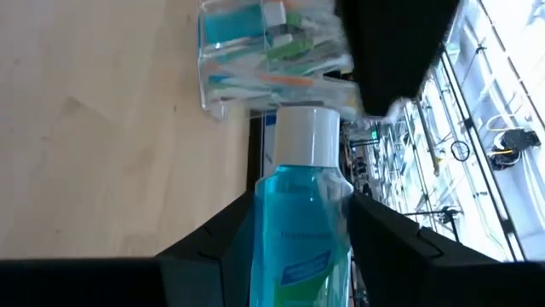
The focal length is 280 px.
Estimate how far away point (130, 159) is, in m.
0.193
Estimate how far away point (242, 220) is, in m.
0.079
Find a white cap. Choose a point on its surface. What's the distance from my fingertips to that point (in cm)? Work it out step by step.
Where the fingertips would meet: pixel (301, 202), depth ≈ 10.9 cm
White cap: pixel (307, 124), depth ≈ 9.5 cm
Forward = object depth − fingertip depth = 9.5 − 10.9 = -1.4 cm
Right of the fingertips ≈ 0.1 cm
Down from the fingertips ≈ -2.9 cm
Straight-line distance = √(forward² + right² + down²) = √((-1.4)² + 0.1² + (-2.9)²) = 3.2 cm
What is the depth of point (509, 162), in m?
3.328
